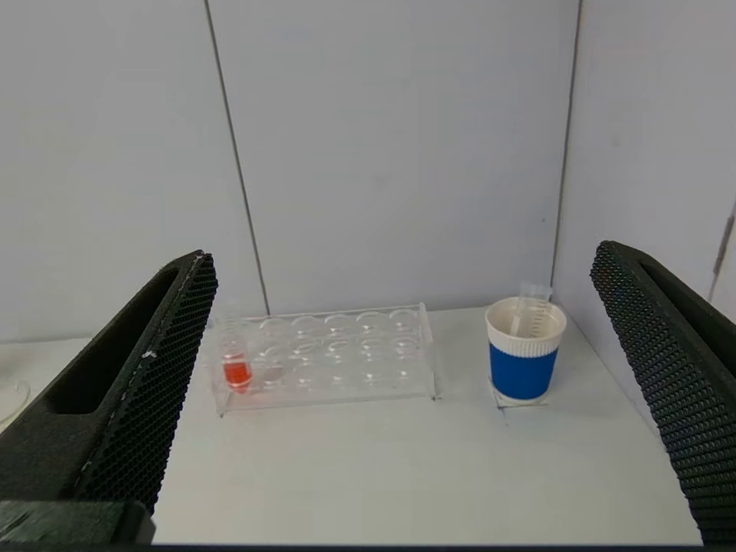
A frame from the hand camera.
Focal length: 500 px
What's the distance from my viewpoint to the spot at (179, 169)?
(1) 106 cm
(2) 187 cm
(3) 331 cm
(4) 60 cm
(4) 60 cm
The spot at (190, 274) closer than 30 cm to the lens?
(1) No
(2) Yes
(2) Yes
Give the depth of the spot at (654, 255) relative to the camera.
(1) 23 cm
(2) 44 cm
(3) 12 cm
(2) 44 cm
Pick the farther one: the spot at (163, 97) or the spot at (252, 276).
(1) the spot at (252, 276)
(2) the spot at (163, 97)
(1) the spot at (252, 276)
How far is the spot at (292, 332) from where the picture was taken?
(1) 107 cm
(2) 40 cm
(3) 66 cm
(3) 66 cm
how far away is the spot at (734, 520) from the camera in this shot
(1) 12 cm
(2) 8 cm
(2) 8 cm
